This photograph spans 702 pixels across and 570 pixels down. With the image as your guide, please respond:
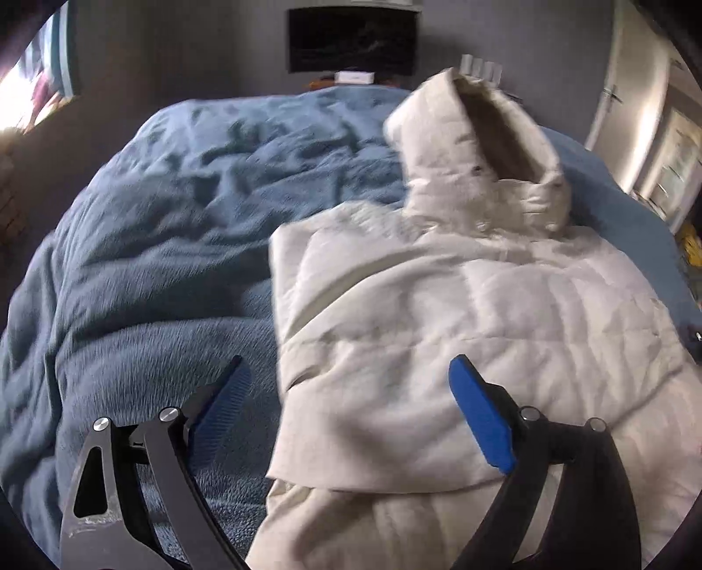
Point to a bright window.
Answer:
(18,101)

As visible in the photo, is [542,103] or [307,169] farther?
[542,103]

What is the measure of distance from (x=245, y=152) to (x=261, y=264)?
27.4 cm

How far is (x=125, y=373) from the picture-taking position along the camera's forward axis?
0.12 metres

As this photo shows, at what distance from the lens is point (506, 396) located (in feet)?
0.25

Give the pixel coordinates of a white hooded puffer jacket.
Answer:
(461, 328)

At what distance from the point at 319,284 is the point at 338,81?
54.22 inches

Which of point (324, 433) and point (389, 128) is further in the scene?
point (389, 128)

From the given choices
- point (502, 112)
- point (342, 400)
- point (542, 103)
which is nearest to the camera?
point (342, 400)

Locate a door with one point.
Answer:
(623, 87)

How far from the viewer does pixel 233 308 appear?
8.27 inches

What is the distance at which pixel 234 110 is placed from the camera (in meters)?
0.51

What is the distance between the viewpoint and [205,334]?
0.17 metres

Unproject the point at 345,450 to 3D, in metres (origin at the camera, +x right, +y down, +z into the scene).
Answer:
(-0.002, 0.075, 0.108)

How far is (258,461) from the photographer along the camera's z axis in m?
0.12

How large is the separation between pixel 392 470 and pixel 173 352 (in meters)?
0.15

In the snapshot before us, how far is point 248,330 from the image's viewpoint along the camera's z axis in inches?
7.37

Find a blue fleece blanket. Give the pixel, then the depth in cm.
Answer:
(153, 241), 22.9 cm

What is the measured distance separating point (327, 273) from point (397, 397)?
0.334 ft

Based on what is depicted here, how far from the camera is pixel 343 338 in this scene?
0.511 ft

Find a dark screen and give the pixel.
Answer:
[351,39]

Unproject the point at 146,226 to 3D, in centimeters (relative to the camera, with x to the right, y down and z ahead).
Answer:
(-22.7, -6.6, 23.4)
